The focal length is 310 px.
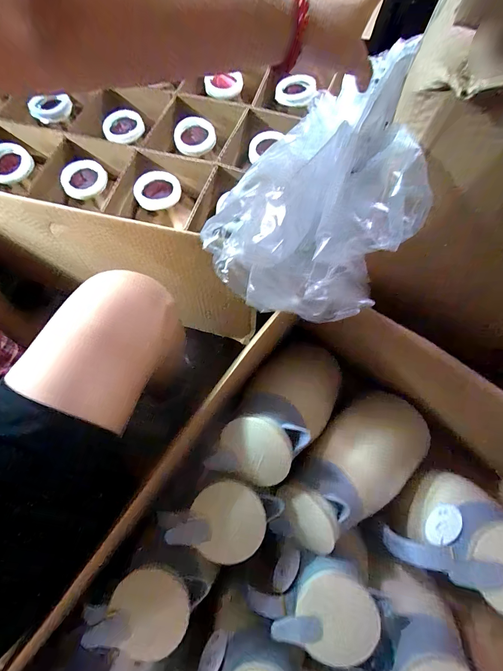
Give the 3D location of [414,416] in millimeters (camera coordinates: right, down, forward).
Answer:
(247, 122, 467)

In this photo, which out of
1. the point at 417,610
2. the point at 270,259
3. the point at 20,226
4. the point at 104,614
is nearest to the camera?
the point at 270,259

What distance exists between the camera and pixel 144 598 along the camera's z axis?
1.110 feet

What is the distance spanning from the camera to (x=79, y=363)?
0.31 metres

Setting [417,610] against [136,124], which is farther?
[136,124]

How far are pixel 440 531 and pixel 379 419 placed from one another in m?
0.15

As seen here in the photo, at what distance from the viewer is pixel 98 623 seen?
0.33 meters

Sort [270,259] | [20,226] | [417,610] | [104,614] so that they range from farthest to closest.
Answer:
[20,226]
[417,610]
[104,614]
[270,259]

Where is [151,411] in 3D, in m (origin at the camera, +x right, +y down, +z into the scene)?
(-0.218, 0.164, 0.668)

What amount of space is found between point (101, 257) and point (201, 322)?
6.81 inches

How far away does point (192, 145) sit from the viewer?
42.6 cm

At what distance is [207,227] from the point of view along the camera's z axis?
29.9 cm

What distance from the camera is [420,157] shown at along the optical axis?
0.25m

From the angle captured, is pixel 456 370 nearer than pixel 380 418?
Yes

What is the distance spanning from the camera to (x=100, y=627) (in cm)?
32.5

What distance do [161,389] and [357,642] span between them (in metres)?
0.52

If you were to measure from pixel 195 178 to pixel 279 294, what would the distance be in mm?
225

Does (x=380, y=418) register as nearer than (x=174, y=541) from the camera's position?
No

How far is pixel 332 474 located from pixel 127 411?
258mm

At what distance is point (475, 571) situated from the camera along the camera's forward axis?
0.32m

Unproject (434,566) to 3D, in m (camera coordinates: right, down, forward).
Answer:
(0.205, 0.258, 0.344)

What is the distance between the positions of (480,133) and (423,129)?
0.04 meters

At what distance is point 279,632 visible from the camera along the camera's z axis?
0.33 metres
